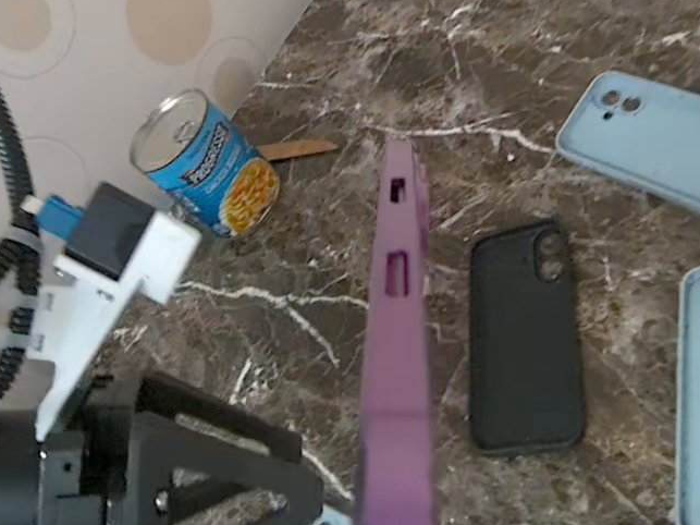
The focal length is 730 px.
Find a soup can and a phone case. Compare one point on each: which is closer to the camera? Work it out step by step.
Soup can: pixel (194, 154), depth: about 61.5 cm
Phone case: pixel (695, 148), depth: about 49.6 cm
Comparison: 49.6 < 61.5
Closer: phone case
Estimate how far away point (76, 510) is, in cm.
25.0
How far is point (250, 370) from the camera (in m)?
0.586
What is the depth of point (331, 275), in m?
0.601
